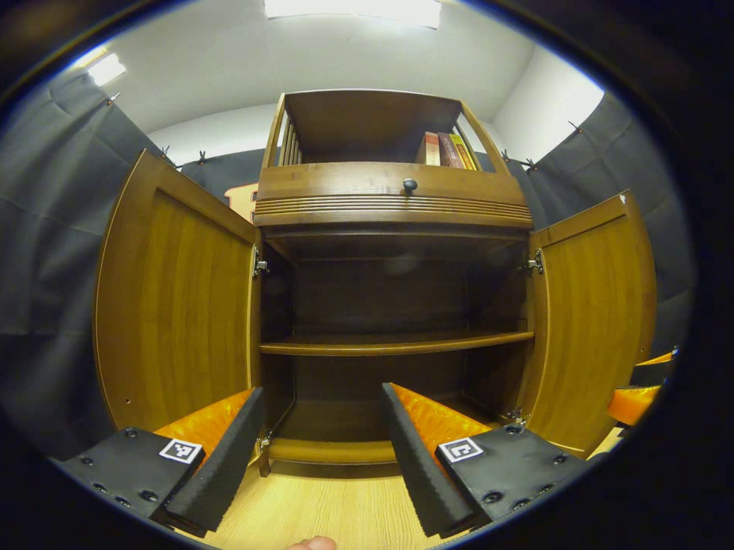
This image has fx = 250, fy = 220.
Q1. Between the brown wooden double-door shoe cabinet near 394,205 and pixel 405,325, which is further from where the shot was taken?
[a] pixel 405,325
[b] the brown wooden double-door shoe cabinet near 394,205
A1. [a] pixel 405,325

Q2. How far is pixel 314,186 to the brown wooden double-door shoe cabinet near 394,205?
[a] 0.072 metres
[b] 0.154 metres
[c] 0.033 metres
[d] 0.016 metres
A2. [b] 0.154 metres

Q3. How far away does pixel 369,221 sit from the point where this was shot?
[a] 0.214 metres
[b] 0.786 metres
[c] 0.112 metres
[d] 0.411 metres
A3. [d] 0.411 metres

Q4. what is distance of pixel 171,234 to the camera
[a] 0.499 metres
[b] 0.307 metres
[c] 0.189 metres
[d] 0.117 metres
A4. [c] 0.189 metres

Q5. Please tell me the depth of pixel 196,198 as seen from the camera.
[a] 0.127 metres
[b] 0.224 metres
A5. [b] 0.224 metres

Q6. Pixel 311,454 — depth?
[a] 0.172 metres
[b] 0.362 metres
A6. [b] 0.362 metres

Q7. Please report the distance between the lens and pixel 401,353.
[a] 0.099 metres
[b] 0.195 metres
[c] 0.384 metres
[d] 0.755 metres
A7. [c] 0.384 metres

